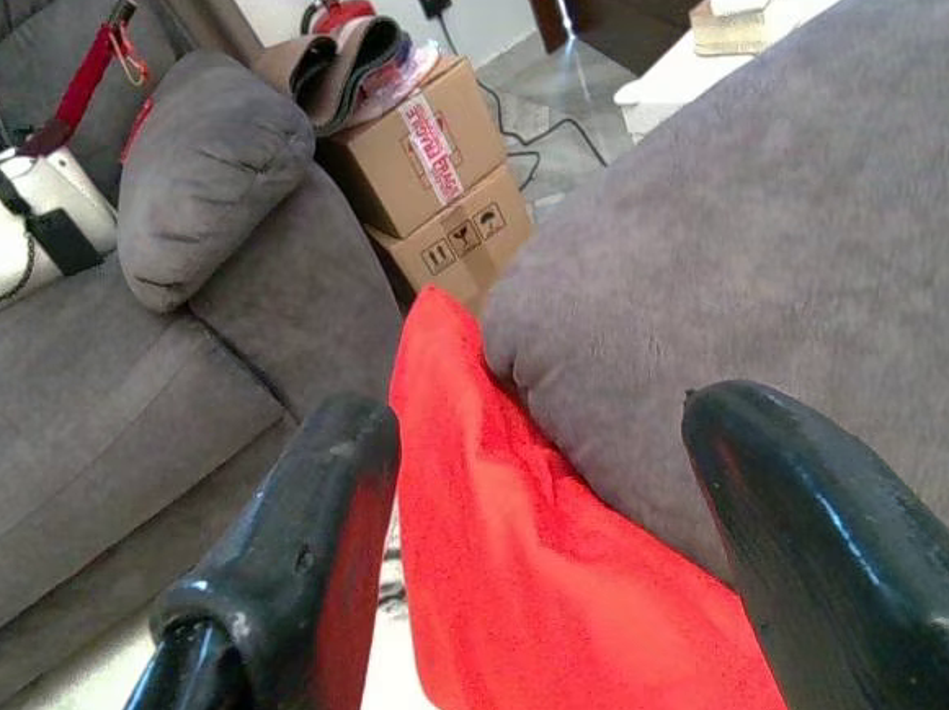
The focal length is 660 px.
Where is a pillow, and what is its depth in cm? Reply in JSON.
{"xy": [222, 147], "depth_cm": 70.6}
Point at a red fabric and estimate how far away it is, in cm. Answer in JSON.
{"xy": [579, 648], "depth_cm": 23.9}
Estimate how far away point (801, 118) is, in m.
0.288
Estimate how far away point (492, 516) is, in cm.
28.3
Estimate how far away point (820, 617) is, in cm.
6.9
